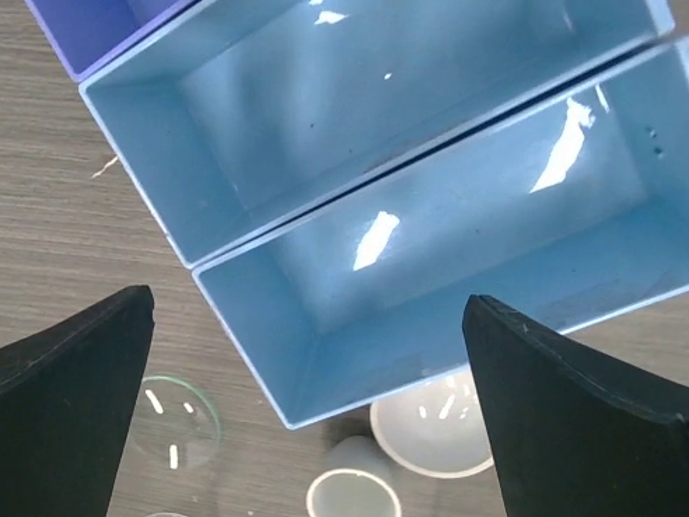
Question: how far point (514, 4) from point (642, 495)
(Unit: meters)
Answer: About 0.196 meters, straight-line.

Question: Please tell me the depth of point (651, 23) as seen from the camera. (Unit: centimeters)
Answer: Roughly 14.8 centimeters from the viewpoint.

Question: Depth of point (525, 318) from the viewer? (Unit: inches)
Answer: That's 4.9 inches.

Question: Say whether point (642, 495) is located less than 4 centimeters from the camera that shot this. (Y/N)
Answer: N

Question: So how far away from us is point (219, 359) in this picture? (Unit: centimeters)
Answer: Somewhere near 29.1 centimeters.

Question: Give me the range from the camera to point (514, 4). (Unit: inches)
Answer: The depth is 8.5 inches.

